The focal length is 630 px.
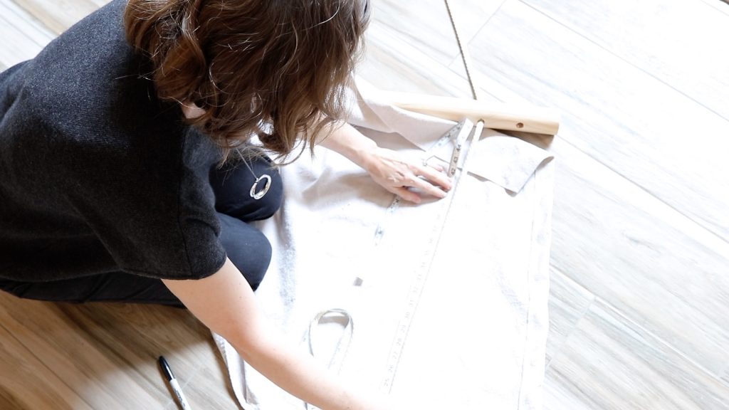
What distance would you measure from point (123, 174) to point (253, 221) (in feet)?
1.81

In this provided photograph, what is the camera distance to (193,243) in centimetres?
68

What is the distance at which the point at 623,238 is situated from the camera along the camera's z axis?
124 cm

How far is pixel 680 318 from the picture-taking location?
1188 millimetres

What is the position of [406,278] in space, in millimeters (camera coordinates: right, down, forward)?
(77, 136, 1165)

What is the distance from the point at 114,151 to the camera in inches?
25.4

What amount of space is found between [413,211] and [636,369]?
1.64 ft

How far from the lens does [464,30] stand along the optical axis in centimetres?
139

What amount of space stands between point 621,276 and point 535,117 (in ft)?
1.15

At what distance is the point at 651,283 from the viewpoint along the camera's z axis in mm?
1211

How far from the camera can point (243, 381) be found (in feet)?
3.65

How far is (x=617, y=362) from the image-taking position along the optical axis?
1.16m

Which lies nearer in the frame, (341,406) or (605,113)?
(341,406)

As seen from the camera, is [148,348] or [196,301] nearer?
[196,301]

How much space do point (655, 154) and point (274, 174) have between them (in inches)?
30.5

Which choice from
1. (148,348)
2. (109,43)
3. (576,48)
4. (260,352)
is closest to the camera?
(109,43)

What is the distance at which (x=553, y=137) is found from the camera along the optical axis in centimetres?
131

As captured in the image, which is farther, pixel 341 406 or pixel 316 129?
pixel 341 406

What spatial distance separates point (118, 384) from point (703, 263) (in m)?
1.12

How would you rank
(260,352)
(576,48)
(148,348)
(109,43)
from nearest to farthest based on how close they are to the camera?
(109,43)
(260,352)
(148,348)
(576,48)

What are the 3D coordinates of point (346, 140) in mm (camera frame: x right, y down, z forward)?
(-33, -117, 1143)

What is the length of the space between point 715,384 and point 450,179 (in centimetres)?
61

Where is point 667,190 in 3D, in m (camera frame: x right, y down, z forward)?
(0.61, -0.03, 1.27)
